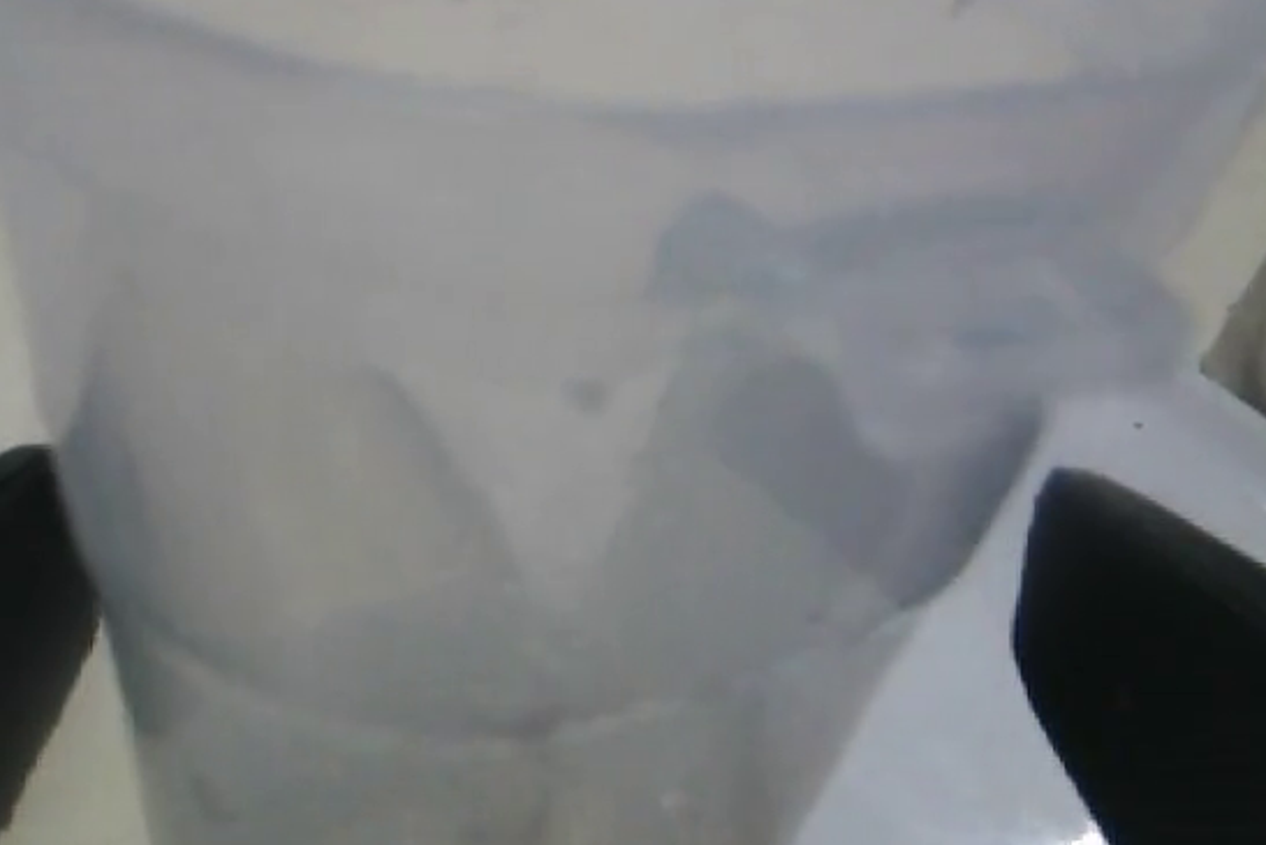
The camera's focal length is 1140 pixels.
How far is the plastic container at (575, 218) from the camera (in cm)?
30.2
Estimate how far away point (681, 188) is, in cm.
35.1
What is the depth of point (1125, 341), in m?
0.325
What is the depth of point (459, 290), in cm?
29.6
